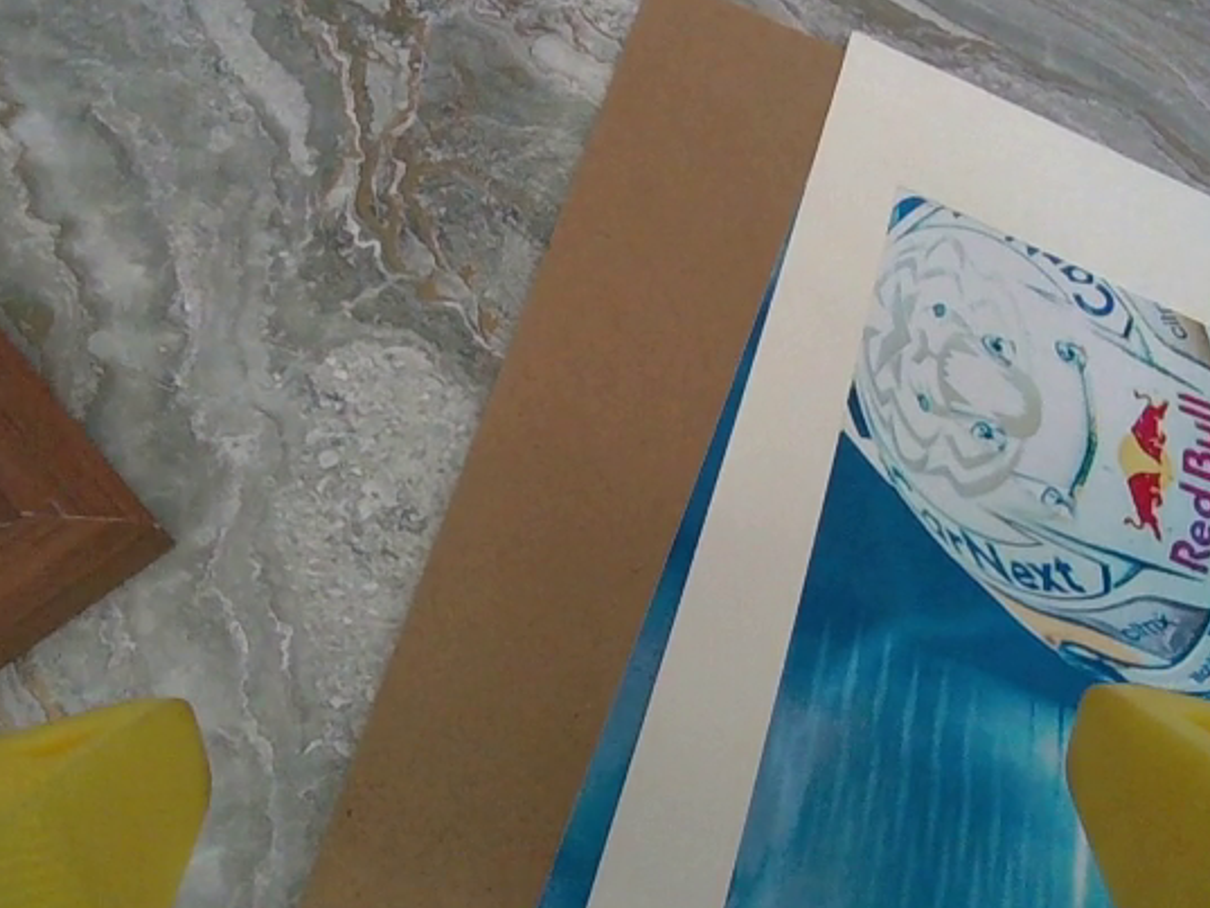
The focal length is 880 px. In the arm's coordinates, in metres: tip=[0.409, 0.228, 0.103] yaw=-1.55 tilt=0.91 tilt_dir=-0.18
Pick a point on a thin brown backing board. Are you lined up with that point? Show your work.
Thin brown backing board: at (609, 395)
Where the gripper would land if it went straight down: (537, 774)
Gap right in the image ≈ 0.014 m
Gap up in the image ≈ 0.079 m
Image right, in the arm's axes = (cos(yaw), sin(yaw)) = (cos(-1.55), sin(-1.55)) = (0.021, -1.000)
Image up, in the arm's axes = (-sin(yaw), cos(yaw)) = (1.000, 0.021)
Move = gap right × image right + gap up × image up = 0.014 × (0.021, -1.000) + 0.079 × (1.000, 0.021) = (0.079, -0.012) m
Target = tip + move = (0.409, 0.228) + (0.079, -0.012) = (0.488, 0.216) m
Distance to move = √(0.079² + (-0.012)²) = 0.080 m
Lined up (within 0.02 m)? 0.080 ≥ 0.02, so no
